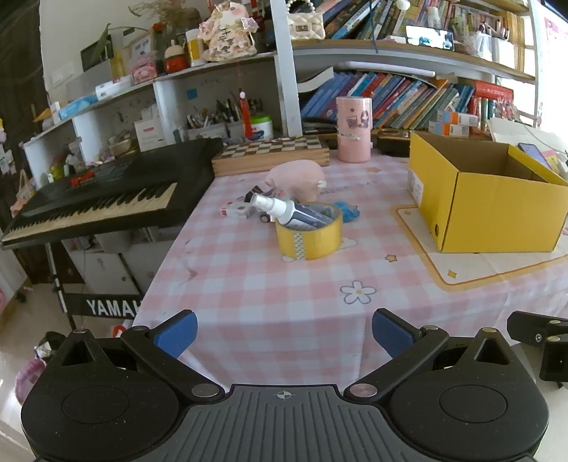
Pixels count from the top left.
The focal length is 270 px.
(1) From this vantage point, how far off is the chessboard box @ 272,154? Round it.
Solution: 0.62 m
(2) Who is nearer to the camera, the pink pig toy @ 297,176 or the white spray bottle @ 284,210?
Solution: The white spray bottle
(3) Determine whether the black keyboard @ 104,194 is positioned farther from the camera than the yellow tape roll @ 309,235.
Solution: Yes
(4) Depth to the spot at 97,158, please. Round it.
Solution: 0.88 m
